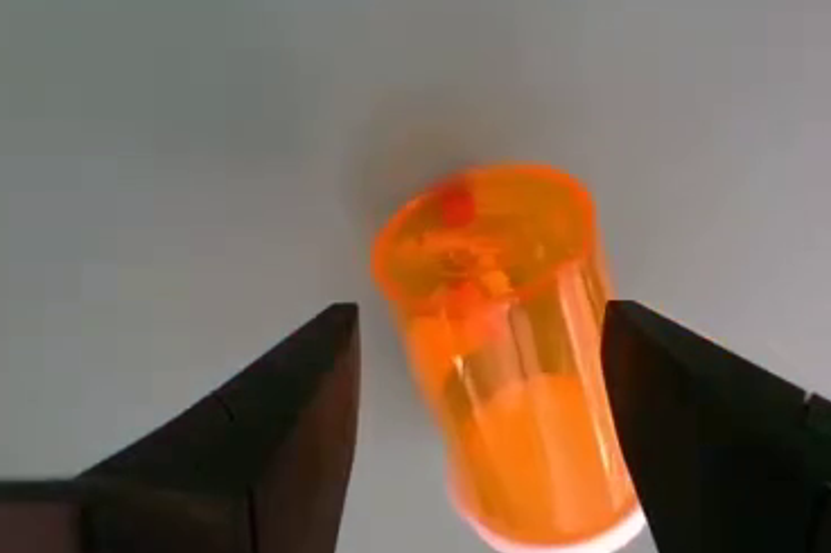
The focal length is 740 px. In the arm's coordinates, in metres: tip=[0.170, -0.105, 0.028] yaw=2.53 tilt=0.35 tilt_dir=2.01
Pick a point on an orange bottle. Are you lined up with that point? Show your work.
Orange bottle: at (502, 348)
Going straight down, the gripper lands at: (419, 234)
Gap right in the image ~ 0.010 m
Gap up in the image ~ -0.015 m
Image right, in the arm's axes = (cos(yaw), sin(yaw)) = (cos(2.53), sin(2.53)) = (-0.819, 0.574)
Image up, in the arm's axes = (-sin(yaw), cos(yaw)) = (-0.574, -0.819)
Move = gap right * image right + gap up * image up = 0.010 * (-0.819, 0.574) + (-0.015) * (-0.574, -0.819) = (0.000, 0.018) m
Target = tip + move = (0.170, -0.105) + (0.000, 0.018) = (0.170, -0.087) m
Distance to move = sqrt(0.000**2 + 0.018**2) = 0.018 m
Lined up (within 0.02 m)? 0.018 < 0.02, so yes
